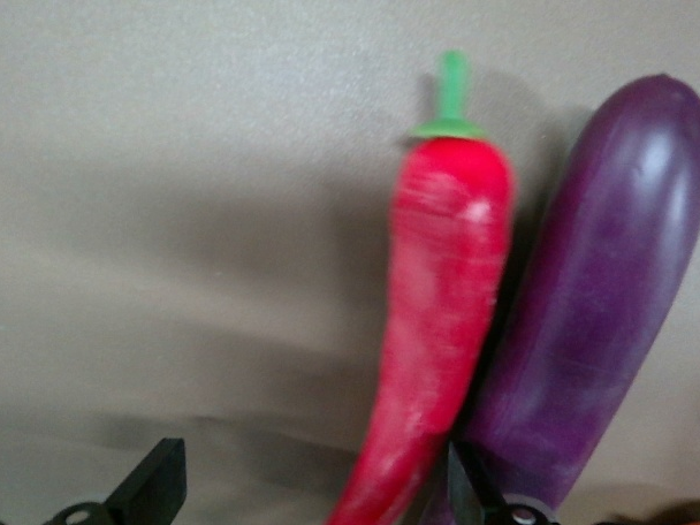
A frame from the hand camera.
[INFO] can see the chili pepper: Yes
